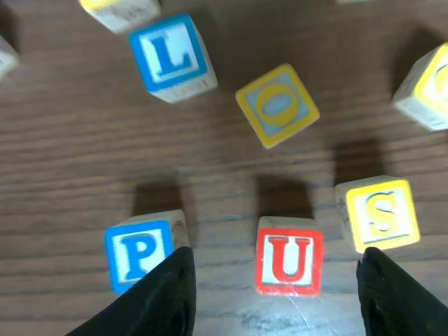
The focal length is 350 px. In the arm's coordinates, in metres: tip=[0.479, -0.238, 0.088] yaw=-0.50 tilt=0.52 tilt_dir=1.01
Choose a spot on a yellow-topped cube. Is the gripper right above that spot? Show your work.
Yellow-topped cube: pixel (374, 199)
Going straight down, the gripper lands at: (267, 228)
Gap right in the image ≈ 0.048 m
Gap up in the image ≈ 0.014 m
Image right, in the arm's axes = (cos(yaw), sin(yaw)) = (cos(-0.50), sin(-0.50)) = (0.878, -0.479)
Image up, in the arm's axes = (-sin(yaw), cos(yaw)) = (0.479, 0.878)
Move = gap right × image right + gap up × image up = 0.048 × (0.878, -0.479) + 0.014 × (0.479, 0.878) = (0.049, -0.011) m
Goal = tip + move = (0.479, -0.238) + (0.049, -0.011) = (0.528, -0.249) m
Distance to move = √(0.049² + (-0.011)²) = 0.050 m
Lined up (within 0.02 m)? 0.050 ≥ 0.02, so no
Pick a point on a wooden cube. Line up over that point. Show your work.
Wooden cube: pixel (289, 244)
Going straight down, the gripper lands at: (267, 228)
Gap right in the image ≈ 0.009 m
Gap up in the image ≈ -0.006 m
Image right, in the arm's axes = (cos(yaw), sin(yaw)) = (cos(-0.50), sin(-0.50)) = (0.878, -0.479)
Image up, in the arm's axes = (-sin(yaw), cos(yaw)) = (0.479, 0.878)
Move = gap right × image right + gap up × image up = 0.009 × (0.878, -0.479) + (-0.006) × (0.479, 0.878) = (0.005, -0.010) m
Goal = tip + move = (0.479, -0.238) + (0.005, -0.010) = (0.484, -0.248) m
Distance to move = √(0.005² + (-0.010)²) = 0.011 m
Lined up to begin with (within 0.02 m)? 0.011 < 0.02, so yes
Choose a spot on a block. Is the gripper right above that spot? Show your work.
Block: pixel (275, 102)
Going straight down, the gripper lands at: (267, 228)
Gap right in the image ≈ 0.002 m
Gap up in the image ≈ 0.058 m
Image right, in the arm's axes = (cos(yaw), sin(yaw)) = (cos(-0.50), sin(-0.50)) = (0.878, -0.479)
Image up, in the arm's axes = (-sin(yaw), cos(yaw)) = (0.479, 0.878)
Move = gap right × image right + gap up × image up = 0.002 × (0.878, -0.479) + 0.058 × (0.479, 0.878) = (0.030, 0.050) m
Goal = tip + move = (0.479, -0.238) + (0.030, 0.050) = (0.509, -0.188) m
Distance to move = √(0.030² + 0.050²) = 0.058 m
Lined up (within 0.02 m)? 0.058 ≥ 0.02, so no
